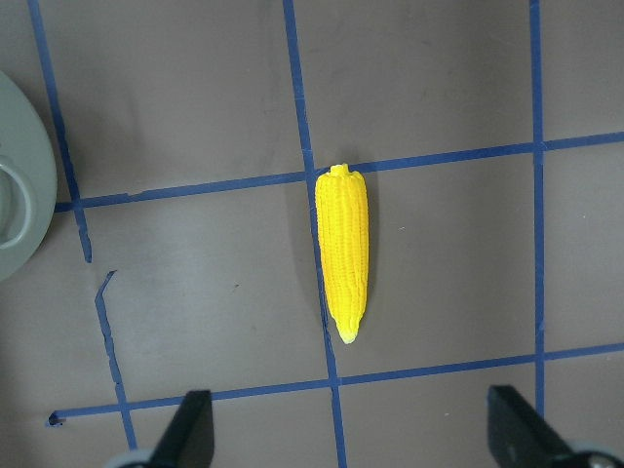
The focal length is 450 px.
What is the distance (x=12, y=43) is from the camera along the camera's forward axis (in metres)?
0.435

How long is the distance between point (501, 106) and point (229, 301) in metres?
0.349

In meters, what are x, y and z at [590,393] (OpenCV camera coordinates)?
(0.324, 0.185, 0.526)

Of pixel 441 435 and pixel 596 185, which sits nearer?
pixel 596 185

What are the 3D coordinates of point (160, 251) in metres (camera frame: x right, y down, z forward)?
(-0.163, 0.016, 0.482)

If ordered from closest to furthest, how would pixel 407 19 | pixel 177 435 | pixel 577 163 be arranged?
pixel 177 435 → pixel 407 19 → pixel 577 163

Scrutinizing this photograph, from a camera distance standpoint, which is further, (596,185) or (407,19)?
(596,185)

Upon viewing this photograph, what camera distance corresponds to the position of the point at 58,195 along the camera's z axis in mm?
466

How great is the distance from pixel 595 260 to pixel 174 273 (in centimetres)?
45.7

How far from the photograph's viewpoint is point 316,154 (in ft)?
1.519

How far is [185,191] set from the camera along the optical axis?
46.9 centimetres

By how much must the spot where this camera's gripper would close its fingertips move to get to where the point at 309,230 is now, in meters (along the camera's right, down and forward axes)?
(-0.016, -0.063, 0.319)

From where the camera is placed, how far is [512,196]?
47.6 cm

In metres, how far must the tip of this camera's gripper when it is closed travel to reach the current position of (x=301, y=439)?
0.415

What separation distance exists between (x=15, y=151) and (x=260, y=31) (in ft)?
0.817

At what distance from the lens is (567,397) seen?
0.527 meters

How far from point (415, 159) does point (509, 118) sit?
4.02 inches

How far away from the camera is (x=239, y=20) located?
1.427ft

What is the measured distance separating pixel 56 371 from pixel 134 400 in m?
0.092

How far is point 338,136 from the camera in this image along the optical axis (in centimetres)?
46.0

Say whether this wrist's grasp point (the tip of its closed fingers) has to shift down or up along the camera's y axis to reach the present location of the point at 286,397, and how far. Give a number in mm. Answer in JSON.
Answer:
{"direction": "down", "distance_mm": 128}

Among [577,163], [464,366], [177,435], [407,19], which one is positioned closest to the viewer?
[177,435]

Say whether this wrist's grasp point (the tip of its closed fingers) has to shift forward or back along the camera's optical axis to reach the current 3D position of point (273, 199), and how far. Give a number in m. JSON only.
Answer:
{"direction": "forward", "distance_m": 0.312}

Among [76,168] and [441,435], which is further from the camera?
[441,435]

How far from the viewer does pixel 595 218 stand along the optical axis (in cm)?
48.2

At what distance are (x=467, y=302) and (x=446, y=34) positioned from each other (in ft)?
0.918

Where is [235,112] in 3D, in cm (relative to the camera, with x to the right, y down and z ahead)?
(-7.8, -12.3, 45.3)
